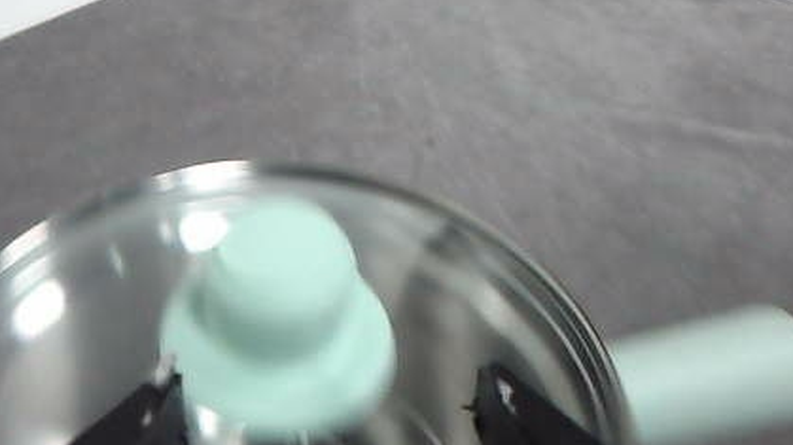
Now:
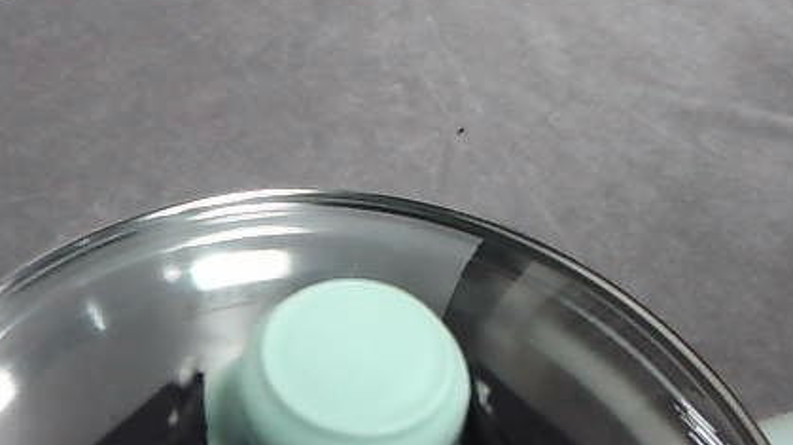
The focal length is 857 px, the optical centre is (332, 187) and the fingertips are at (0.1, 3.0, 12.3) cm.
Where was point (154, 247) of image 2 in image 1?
[158, 204]
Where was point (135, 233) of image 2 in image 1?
[143, 191]
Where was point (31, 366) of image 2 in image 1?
[70, 287]
